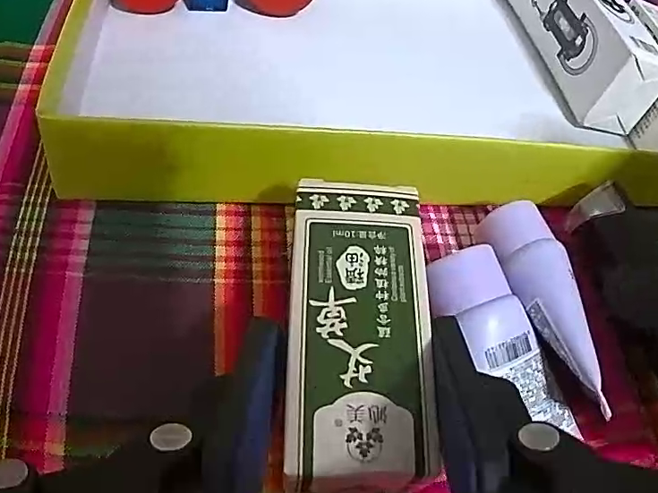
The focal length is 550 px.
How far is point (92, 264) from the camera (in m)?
0.138
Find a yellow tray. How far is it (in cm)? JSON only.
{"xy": [379, 169], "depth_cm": 15.8}
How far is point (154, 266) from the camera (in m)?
0.143
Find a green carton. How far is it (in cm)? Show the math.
Pixel: (360, 348)
Edge pixels: (287, 339), (430, 332)
Size in pixels = √((430 − 287)² + (339 − 332)²) = 143 px
True size ≈ 3.0 cm
Depth = focal length × true size ÷ size in pixels = 550 × 3.0 ÷ 143 = 11.5 cm
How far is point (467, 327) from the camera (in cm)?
13.1
